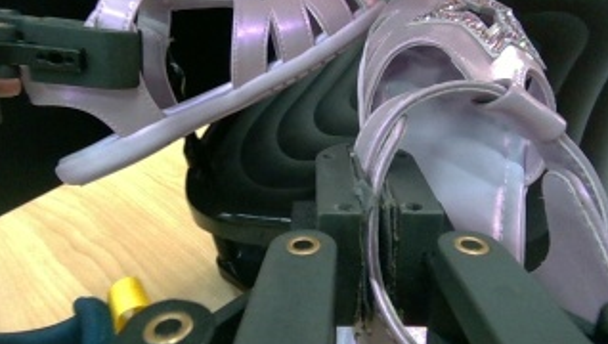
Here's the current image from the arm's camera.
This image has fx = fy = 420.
Give the 3D distance separating pixel <111, 218> and pixel <591, 151>. Roughly is fine. Tell me briefly.
=> About 42 centimetres apart.
Give the 3D distance separating pixel <356, 58> and pixel <150, 0>. Roughly is fine. Tell me briefly.
=> About 16 centimetres apart.
Give the 3D distance separating pixel <419, 343> and pixel <450, 123>. Roughly is fine. Tell me briefly.
=> About 8 centimetres apart.
Camera-to-pixel <150, 0> range? Roughly is fine. Tell me briefly.
=> I'd estimate 18 centimetres.
Depth of pixel <438, 186> from the viewer? Roughly is fine. Tell me briefly.
=> Maybe 13 centimetres.
Of pixel <419, 343> and pixel <591, 151>, which one is farther from the camera? Tell me briefly.
=> I think pixel <591, 151>.
depth from camera for pixel <450, 123>
Roughly is fine. Tell me briefly.
=> About 14 centimetres.
